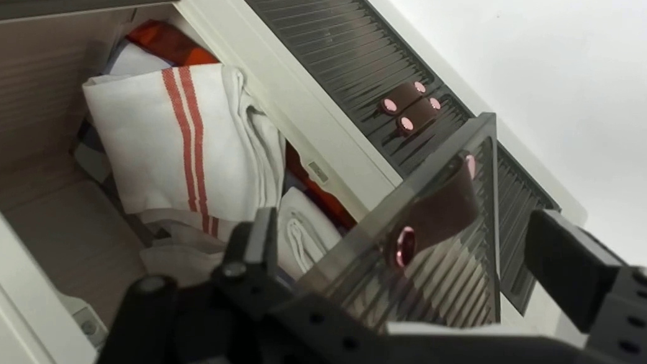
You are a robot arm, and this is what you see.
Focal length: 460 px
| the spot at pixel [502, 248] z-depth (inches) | 16.4 |
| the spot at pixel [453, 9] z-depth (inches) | 21.9 |
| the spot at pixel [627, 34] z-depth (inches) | 18.5 |
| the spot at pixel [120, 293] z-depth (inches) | 19.4 |
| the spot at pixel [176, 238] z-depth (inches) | 19.4 |
